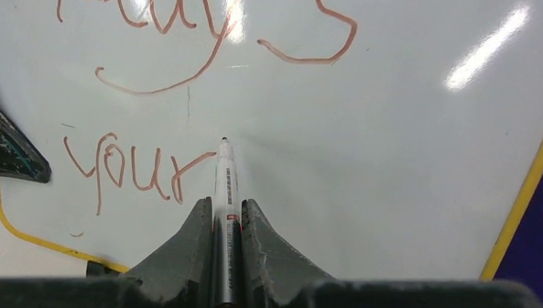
viewer distance to the spot at pixel 453,194 - 22.6 cm
viewer distance to the spot at pixel 404,66 - 21.0 cm
viewer distance to the spot at pixel 460,201 - 22.7 cm
